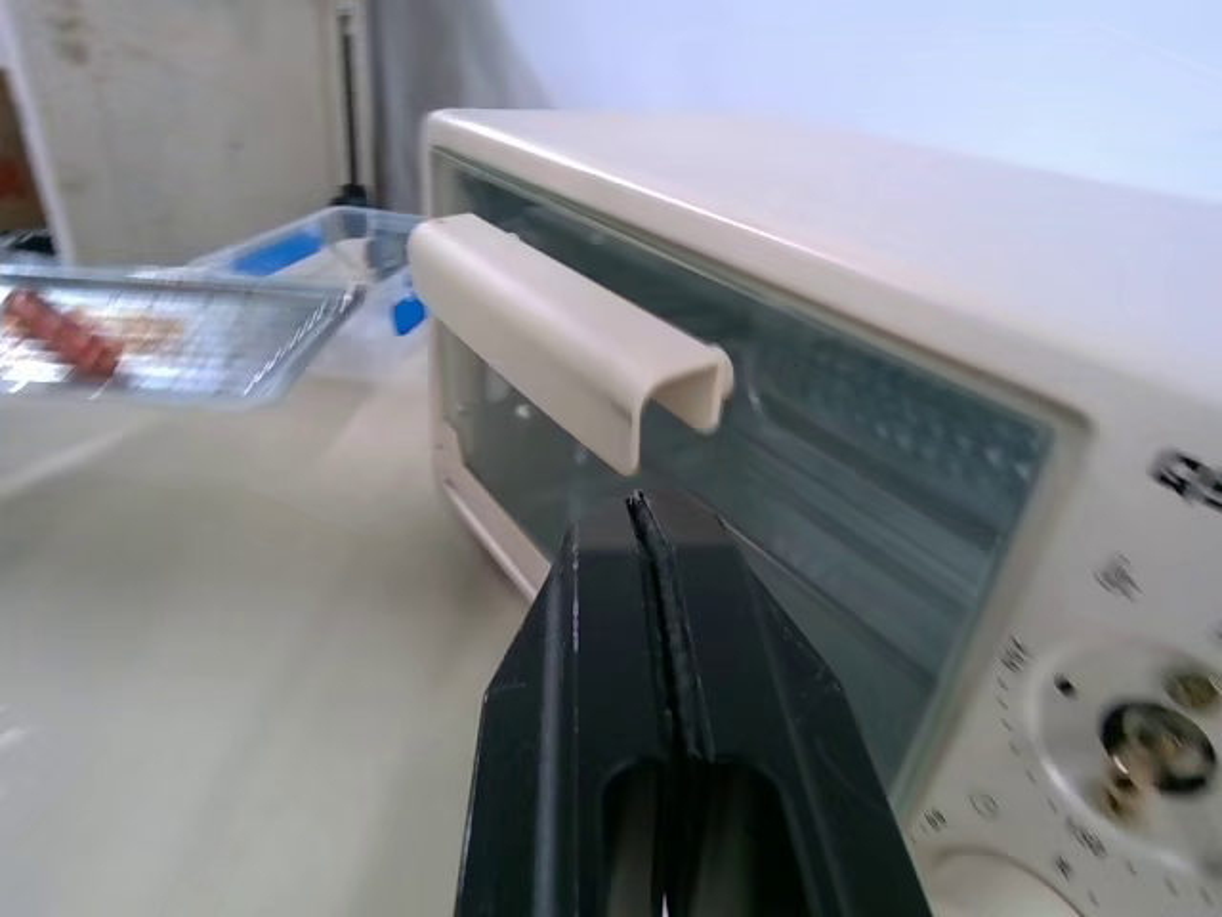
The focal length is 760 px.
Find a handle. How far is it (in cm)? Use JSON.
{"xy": [583, 352], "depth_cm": 17.4}
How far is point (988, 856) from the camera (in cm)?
16.4
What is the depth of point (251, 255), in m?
0.550
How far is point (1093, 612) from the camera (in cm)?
13.4
